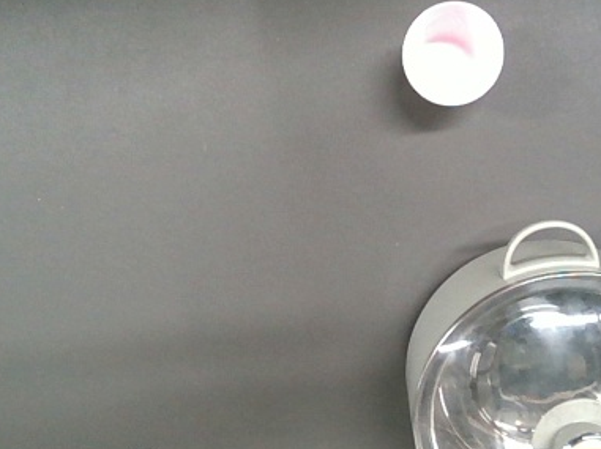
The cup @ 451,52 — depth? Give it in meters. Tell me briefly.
The cup @ 451,52 appears at a camera distance of 0.536 m.
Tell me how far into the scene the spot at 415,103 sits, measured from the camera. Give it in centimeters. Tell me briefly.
In this image, the depth of the spot at 415,103 is roughly 55.0 cm.
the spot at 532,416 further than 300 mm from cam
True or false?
True
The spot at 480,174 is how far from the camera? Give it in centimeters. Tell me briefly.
The range from the camera to the spot at 480,174 is 55.0 cm.
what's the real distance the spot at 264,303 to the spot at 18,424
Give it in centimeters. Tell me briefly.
Measured in 3D, the distance from the spot at 264,303 to the spot at 18,424 is 29.4 cm.
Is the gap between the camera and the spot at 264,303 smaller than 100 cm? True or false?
True
